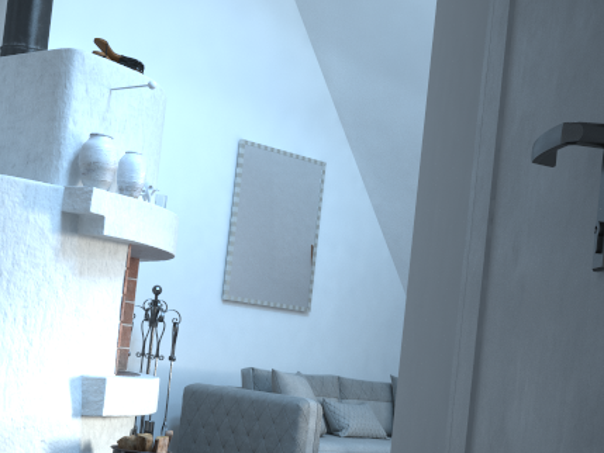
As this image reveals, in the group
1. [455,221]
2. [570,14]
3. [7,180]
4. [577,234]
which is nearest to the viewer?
[577,234]

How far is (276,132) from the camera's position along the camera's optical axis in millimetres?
9534

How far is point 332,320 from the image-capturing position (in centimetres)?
1006

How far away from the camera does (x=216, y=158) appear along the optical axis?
9.05 meters

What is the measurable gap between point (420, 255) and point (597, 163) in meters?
1.28

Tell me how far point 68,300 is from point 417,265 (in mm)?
3845

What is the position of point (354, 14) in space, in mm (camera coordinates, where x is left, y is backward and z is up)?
(-376, -9425, 1566)

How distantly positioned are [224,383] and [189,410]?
0.75 metres

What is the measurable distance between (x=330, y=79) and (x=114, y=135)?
360cm

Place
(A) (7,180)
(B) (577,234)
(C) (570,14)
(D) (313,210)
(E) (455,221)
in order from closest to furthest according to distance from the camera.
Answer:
(B) (577,234) < (C) (570,14) < (E) (455,221) < (A) (7,180) < (D) (313,210)

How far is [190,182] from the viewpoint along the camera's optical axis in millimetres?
8857

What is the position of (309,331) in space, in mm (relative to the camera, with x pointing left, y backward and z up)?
(-52, -9848, -826)

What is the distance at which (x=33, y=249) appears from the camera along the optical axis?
20.0 ft

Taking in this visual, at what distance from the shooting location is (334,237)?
1007 cm

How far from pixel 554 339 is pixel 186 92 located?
7.46m

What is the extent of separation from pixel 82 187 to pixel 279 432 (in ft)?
8.05

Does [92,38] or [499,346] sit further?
[92,38]

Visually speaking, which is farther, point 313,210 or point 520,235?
point 313,210

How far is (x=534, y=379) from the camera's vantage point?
1.59m

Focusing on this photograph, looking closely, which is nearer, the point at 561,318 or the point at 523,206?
the point at 561,318

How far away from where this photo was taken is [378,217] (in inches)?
412

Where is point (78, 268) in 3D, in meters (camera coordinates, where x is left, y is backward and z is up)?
(1.15, -6.33, -0.21)

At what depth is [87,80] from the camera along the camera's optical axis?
6.40 m
